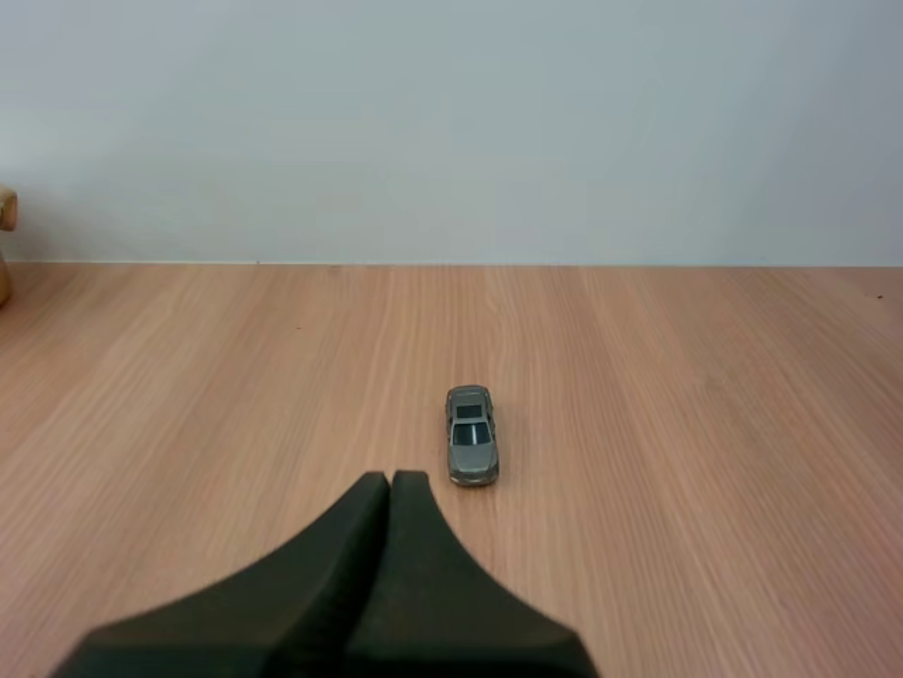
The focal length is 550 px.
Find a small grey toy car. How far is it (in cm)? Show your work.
Position in the image: (469, 420)
Edges: (448, 436), (494, 434)
Apparent size = √((494 - 448)² + (436 - 434)²) = 46 px
Physical size ≈ 2.5 cm
Depth = focal length × physical size / apparent size = 550 × 2.5 / 46 = 29.9 cm
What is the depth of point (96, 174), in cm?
44.6
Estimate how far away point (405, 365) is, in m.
0.365
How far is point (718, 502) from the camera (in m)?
0.272
